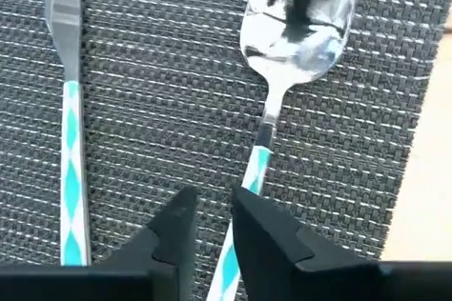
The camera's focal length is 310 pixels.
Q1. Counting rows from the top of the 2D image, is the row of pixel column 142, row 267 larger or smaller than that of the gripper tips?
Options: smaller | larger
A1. larger

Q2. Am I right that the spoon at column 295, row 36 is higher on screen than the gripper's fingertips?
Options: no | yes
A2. yes

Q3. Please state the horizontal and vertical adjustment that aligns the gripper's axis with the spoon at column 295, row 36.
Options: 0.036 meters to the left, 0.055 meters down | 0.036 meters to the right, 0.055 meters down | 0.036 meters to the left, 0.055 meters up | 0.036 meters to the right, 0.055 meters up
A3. 0.036 meters to the right, 0.055 meters up

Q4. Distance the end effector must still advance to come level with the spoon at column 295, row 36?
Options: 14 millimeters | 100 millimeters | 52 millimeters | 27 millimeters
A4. 52 millimeters

